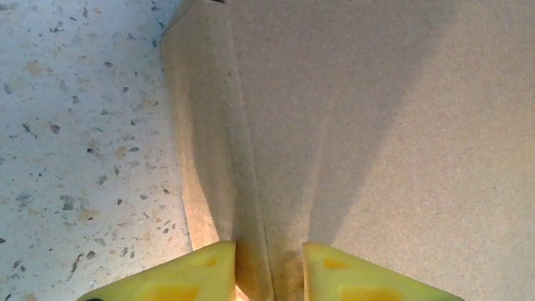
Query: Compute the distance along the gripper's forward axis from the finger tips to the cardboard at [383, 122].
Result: 3.3 centimeters
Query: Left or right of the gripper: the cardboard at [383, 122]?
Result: right
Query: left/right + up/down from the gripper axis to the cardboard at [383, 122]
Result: 3.4 centimeters right and 2.3 centimeters up
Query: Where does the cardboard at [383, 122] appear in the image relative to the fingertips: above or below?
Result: above
